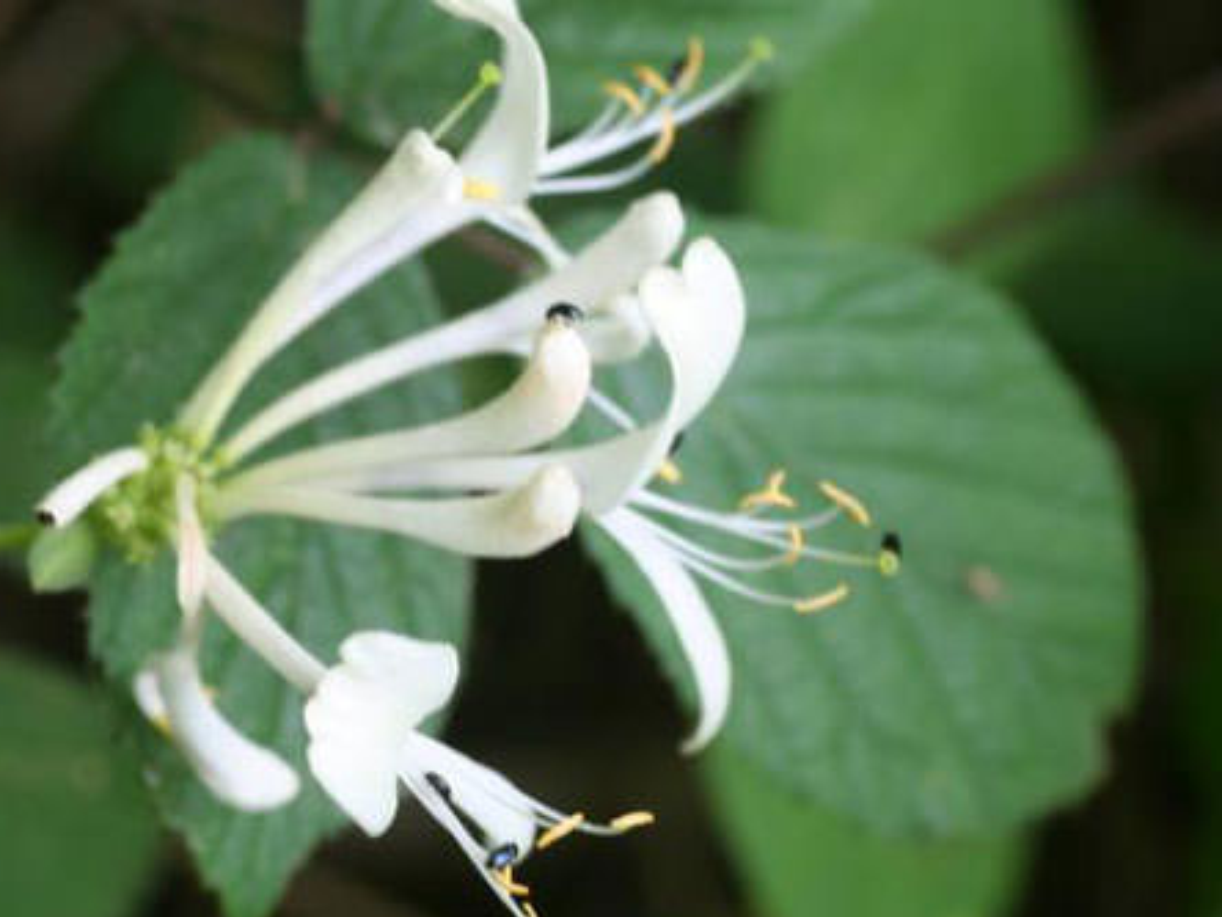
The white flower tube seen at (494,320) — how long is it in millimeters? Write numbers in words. Twenty-nine millimetres
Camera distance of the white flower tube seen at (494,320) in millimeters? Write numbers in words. One hundred seventy-nine millimetres
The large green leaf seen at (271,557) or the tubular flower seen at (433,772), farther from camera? The large green leaf
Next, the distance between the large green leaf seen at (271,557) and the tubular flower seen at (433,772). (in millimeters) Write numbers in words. Thirty-one millimetres
